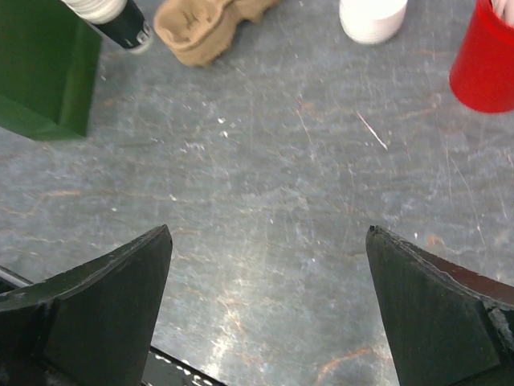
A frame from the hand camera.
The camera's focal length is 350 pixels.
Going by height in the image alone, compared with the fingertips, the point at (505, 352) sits lower.
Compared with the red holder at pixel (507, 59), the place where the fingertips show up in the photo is lower.
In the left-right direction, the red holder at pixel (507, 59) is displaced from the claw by 24.4 cm to the right.
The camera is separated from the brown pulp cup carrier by 49.5 cm.
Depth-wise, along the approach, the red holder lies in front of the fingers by 24.8 cm.
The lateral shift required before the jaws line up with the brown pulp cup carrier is 9.6 cm to the left.
